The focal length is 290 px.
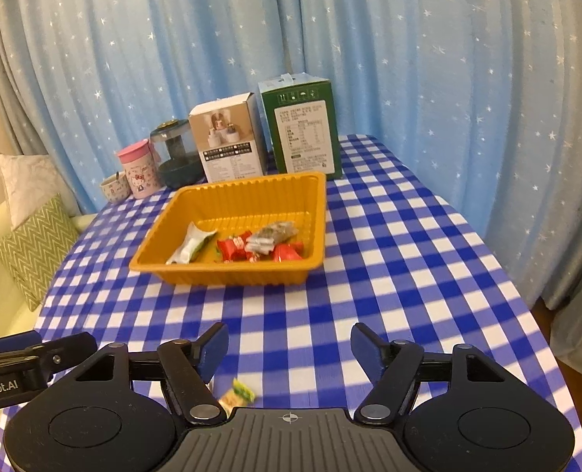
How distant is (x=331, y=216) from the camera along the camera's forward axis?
48.1 cm

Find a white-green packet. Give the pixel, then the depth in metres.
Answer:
(191, 244), 0.449 metres

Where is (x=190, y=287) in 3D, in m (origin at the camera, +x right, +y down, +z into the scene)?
(-0.148, 0.075, 0.406)

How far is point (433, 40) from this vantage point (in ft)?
1.937

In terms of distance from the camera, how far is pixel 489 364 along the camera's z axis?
6.6 centimetres

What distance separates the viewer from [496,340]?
25.2 cm

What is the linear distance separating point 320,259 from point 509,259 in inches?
41.19

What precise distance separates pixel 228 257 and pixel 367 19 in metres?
0.728

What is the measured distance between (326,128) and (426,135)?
448mm

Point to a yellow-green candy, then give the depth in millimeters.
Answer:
(240, 392), 259 millimeters

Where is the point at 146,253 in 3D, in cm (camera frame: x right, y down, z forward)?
(-21.5, 2.3, 39.6)

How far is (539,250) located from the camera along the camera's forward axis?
81.6cm

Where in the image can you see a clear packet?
(274, 232)

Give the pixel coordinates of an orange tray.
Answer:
(232, 276)

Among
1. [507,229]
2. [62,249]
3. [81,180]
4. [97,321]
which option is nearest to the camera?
[97,321]

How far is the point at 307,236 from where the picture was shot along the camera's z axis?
0.448 metres

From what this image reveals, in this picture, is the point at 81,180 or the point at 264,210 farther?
the point at 81,180

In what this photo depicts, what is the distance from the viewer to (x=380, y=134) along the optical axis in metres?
0.827

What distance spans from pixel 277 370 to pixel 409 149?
787 mm

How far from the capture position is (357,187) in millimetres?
542

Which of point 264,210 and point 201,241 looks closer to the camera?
point 201,241
